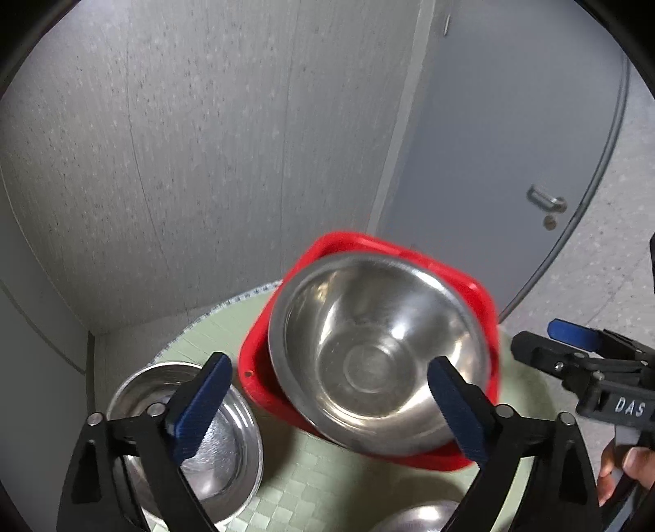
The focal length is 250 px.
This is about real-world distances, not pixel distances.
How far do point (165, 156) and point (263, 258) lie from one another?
1.748ft

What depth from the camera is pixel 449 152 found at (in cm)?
84.5

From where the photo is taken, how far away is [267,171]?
744mm

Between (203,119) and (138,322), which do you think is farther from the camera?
(138,322)

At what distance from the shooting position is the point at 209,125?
0.585 metres

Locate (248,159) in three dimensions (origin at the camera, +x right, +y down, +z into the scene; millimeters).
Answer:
(-225, -366, 697)

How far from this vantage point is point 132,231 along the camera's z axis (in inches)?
27.71

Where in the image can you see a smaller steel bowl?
[229, 449]

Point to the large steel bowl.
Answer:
[381,359]

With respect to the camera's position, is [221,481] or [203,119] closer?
[221,481]

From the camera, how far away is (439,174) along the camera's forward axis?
0.909 m

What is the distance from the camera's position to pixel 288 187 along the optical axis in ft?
2.648

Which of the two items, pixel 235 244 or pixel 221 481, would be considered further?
pixel 235 244

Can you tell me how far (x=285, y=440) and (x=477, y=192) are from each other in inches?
47.48

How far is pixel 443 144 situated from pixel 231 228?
859mm

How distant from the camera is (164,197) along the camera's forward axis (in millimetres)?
677

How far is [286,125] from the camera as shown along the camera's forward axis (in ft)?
2.157

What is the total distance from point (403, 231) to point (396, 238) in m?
0.049

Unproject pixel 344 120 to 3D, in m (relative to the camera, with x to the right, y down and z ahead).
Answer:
(0.068, -0.497, 0.688)
